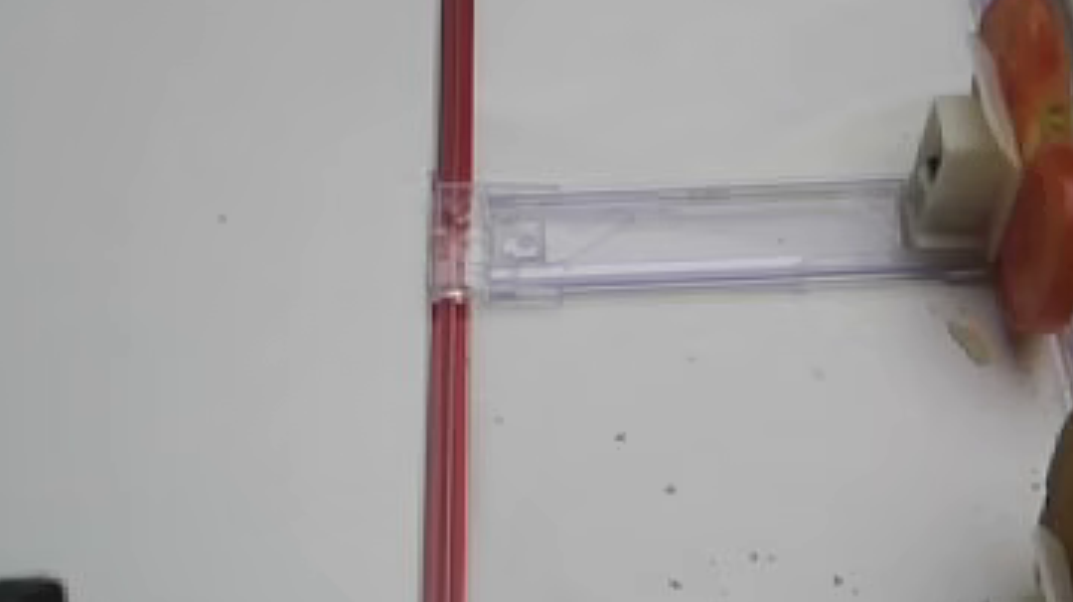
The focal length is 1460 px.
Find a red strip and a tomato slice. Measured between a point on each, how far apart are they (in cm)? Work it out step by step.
Red strip: at (445, 511), depth ≈ 36.3 cm
Tomato slice: at (1047, 239), depth ≈ 34.4 cm
Gap in the image plane ≈ 15.8 cm
Depth gap = 36.3 − 34.4 = 1.9 cm
Distance = √(gap in the image plane² + depth gap²) = √(15.8² + 1.9²) = 15.9 cm
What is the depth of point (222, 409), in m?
0.380
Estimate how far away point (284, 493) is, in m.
0.366
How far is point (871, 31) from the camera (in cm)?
45.0
